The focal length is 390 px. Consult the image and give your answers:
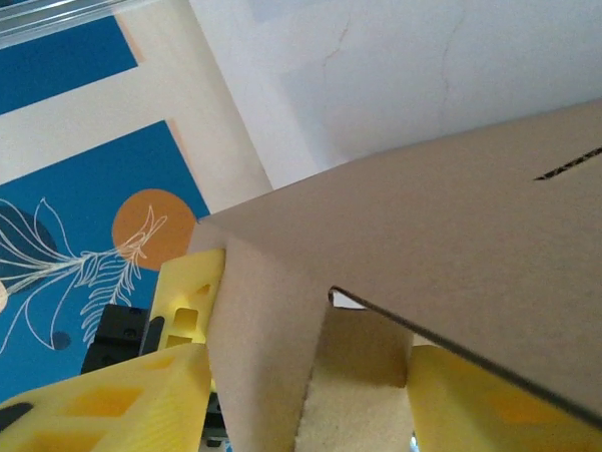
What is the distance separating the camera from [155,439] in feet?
0.207

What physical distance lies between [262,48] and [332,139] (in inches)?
6.49

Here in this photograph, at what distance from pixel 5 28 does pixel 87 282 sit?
455 millimetres

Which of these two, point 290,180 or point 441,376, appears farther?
point 290,180

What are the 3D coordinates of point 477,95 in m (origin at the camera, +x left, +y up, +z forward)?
(-0.101, 0.075, 0.223)

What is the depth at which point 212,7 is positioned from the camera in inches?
23.40

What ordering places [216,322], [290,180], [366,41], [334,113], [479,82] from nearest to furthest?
[216,322], [479,82], [366,41], [334,113], [290,180]

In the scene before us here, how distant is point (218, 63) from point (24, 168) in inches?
15.51

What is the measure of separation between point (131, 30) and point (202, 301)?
0.735m

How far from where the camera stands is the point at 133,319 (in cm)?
22.3

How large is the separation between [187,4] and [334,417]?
0.854m

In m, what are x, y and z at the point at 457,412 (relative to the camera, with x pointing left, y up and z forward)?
(-0.026, -0.031, 0.065)

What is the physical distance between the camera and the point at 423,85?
10.21 inches

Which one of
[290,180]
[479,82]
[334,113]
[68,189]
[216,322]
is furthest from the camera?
[68,189]

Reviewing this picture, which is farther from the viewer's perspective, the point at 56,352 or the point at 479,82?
the point at 56,352

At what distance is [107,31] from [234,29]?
32.0cm

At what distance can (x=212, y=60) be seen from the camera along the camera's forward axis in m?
0.774

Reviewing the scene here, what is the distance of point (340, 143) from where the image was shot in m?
0.413

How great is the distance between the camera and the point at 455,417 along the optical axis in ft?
0.215

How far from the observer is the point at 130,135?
29.21 inches

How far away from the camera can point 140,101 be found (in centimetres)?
74.3

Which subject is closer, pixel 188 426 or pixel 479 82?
pixel 188 426

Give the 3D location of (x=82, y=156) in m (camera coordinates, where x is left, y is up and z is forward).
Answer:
(0.402, 0.127, 0.720)
